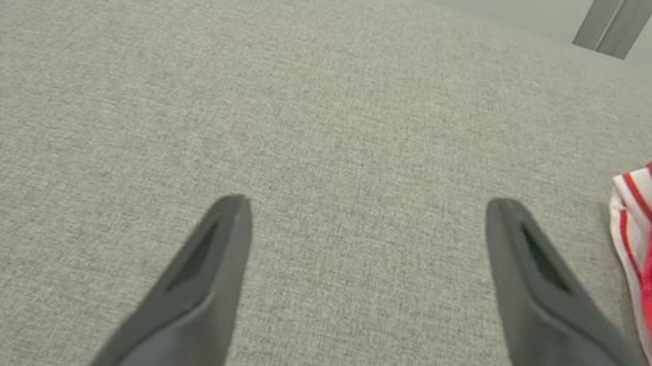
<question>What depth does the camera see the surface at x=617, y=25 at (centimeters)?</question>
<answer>72.8</answer>
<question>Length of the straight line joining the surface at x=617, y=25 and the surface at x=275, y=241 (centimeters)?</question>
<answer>67.0</answer>
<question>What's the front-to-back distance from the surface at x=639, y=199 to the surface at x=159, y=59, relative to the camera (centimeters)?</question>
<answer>5.4</answer>
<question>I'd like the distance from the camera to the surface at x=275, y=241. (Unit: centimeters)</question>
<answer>23.8</answer>
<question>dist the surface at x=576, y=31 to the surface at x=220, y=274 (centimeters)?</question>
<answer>77.2</answer>
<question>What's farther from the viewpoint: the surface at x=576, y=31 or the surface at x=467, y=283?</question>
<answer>surface at x=576, y=31</answer>
